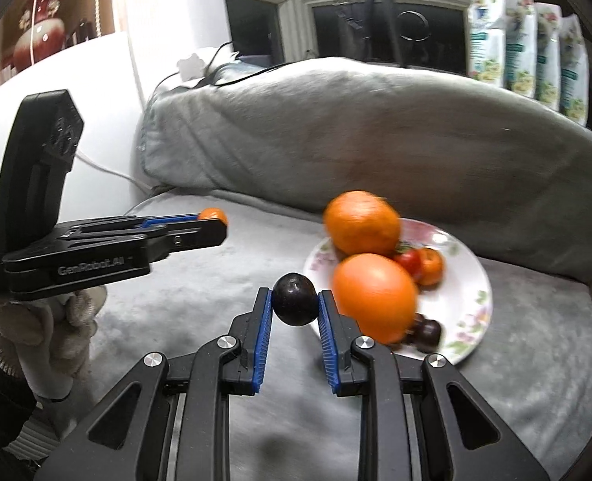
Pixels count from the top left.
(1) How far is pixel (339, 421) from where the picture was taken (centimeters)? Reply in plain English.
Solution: Seen from the camera, pixel (339, 421) lies at a depth of 14.0 centimeters.
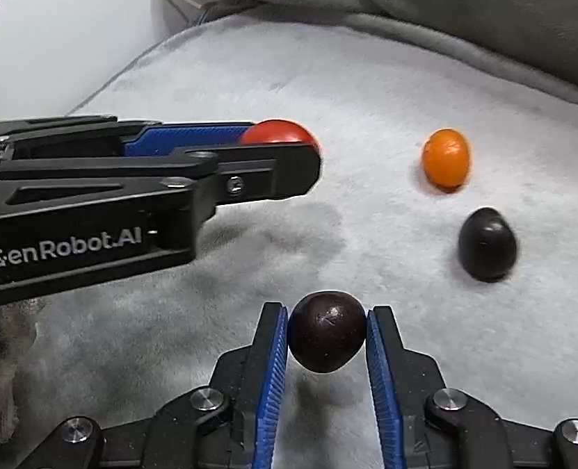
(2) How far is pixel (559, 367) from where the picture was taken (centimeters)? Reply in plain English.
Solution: Seen from the camera, pixel (559, 367) lies at a depth of 12.7 centimeters.
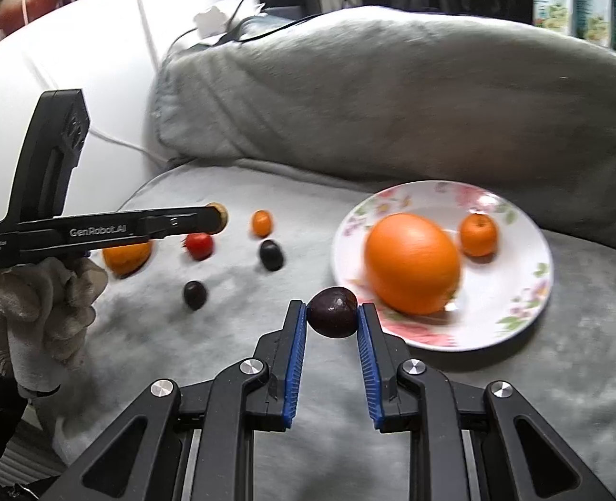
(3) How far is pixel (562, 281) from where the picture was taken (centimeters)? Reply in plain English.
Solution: Seen from the camera, pixel (562, 281) lies at a depth of 18.5 centimeters.
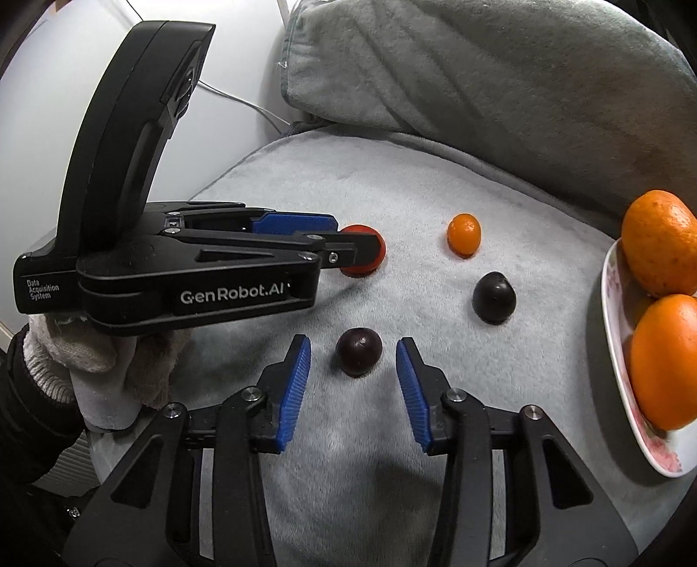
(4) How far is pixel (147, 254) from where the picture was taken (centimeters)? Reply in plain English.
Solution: Seen from the camera, pixel (147, 254) lies at a depth of 6.4 centimeters.
